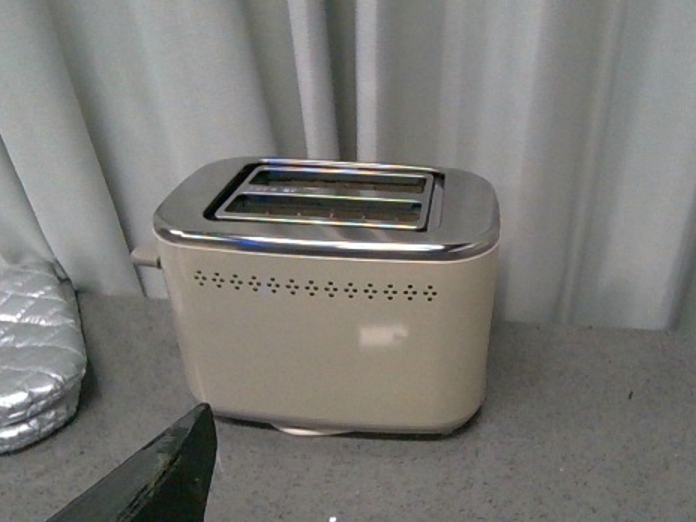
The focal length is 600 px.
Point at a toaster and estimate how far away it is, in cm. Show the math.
Location: (327, 296)
Edge pixels: (168, 288), (493, 307)
Span in pixels = √((493 - 168)² + (307 - 288)²) = 326 px
True span ≈ 23.4 cm
Depth = focal length × true span / span in pixels = 600 × 23.4 / 326 = 43.1 cm
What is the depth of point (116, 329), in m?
0.619
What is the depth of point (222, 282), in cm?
41.1
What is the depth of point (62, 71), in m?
0.558
